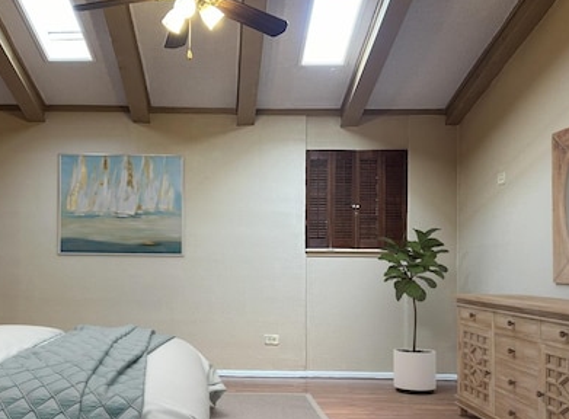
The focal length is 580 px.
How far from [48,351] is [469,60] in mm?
4219

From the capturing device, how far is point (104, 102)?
5.51 meters

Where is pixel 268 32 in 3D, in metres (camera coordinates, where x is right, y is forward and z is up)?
(-0.10, 3.27, 0.98)

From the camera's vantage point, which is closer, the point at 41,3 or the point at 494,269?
the point at 41,3

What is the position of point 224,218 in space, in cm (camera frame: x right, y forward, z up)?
(-59, 568, -9)

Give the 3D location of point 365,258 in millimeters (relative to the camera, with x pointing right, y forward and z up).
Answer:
(776, 5775, -479)

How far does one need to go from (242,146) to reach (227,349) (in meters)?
2.00

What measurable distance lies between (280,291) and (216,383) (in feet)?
6.22

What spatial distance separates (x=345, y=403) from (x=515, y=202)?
2067 mm

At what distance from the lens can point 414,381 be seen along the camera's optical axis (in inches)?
200

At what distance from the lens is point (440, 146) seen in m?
5.95

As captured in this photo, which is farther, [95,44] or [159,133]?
[159,133]

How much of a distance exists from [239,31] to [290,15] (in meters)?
0.45

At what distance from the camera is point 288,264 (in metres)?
5.71

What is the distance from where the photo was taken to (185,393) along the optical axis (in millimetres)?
2392

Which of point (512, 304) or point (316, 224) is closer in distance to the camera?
point (512, 304)

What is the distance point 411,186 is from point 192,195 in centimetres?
213

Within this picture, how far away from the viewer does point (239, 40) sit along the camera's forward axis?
189 inches

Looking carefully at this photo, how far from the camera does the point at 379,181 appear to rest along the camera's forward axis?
19.2 ft

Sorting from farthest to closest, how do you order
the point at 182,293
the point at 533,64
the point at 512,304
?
the point at 182,293 > the point at 533,64 > the point at 512,304

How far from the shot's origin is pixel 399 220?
231 inches

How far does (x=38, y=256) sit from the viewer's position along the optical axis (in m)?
5.43

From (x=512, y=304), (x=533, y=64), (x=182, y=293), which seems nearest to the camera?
(x=512, y=304)
